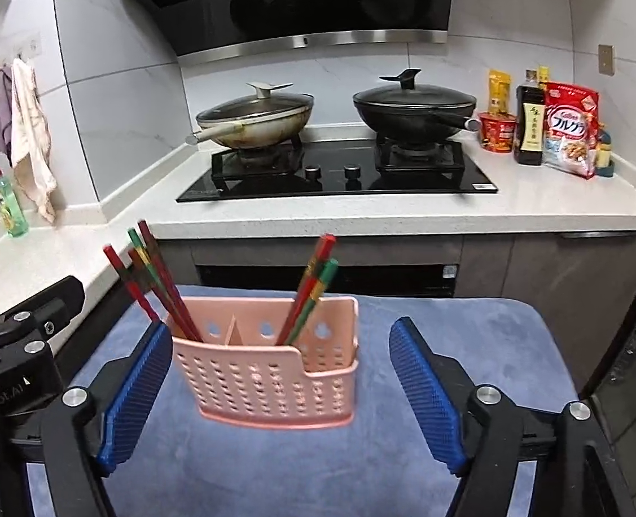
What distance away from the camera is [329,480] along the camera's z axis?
0.31 m

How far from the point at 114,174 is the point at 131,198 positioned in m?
0.09

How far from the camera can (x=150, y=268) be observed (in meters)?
0.31

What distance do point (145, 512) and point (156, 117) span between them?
1023 mm

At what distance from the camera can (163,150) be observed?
3.253ft

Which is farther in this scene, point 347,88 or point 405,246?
point 347,88

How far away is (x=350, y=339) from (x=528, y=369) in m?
0.27

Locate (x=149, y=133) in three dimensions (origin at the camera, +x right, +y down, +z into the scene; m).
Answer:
(-0.499, -0.372, 0.912)

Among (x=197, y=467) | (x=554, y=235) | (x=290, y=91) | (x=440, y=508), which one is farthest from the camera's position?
(x=290, y=91)

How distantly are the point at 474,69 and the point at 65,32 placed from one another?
119.1cm

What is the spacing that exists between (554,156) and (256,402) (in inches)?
38.07

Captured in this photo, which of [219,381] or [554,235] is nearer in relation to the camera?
[219,381]

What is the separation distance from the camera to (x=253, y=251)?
2.407 feet

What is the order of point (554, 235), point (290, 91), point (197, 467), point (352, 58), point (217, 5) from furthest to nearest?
point (290, 91) > point (352, 58) > point (217, 5) > point (554, 235) > point (197, 467)

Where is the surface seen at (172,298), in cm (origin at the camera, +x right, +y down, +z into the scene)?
(-14.5, 4.2, 33.0)

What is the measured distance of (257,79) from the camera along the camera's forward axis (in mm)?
1061

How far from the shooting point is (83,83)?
0.60m

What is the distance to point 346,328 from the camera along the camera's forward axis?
345 millimetres

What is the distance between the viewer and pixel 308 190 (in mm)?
770

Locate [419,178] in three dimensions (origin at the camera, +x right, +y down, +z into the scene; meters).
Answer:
(0.240, -0.185, 0.784)

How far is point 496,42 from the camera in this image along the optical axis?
89.4 cm

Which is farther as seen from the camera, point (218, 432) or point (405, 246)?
point (405, 246)

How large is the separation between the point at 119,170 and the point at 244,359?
73.7 centimetres
